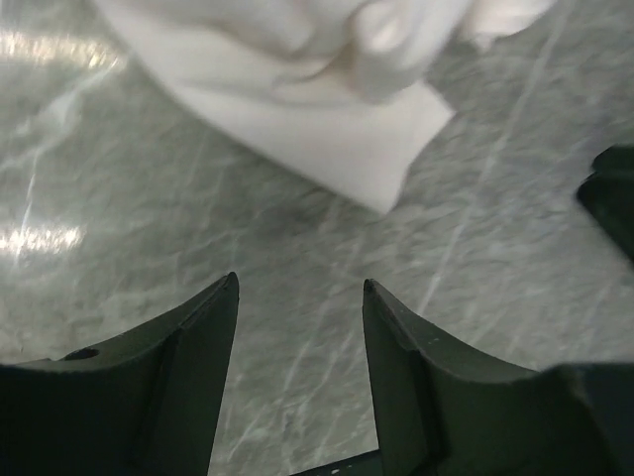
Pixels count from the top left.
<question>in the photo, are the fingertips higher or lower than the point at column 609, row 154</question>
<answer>In the photo, the fingertips appear lower than the point at column 609, row 154.</answer>
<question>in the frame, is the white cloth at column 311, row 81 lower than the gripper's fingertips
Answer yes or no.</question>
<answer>No.</answer>
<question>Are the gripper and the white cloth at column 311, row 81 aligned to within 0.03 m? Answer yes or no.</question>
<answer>Yes.</answer>
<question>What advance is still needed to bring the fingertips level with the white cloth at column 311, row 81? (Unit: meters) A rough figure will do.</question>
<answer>Measured along the approach axis, the fingertips are short of the white cloth at column 311, row 81 by 0.12 m.</answer>
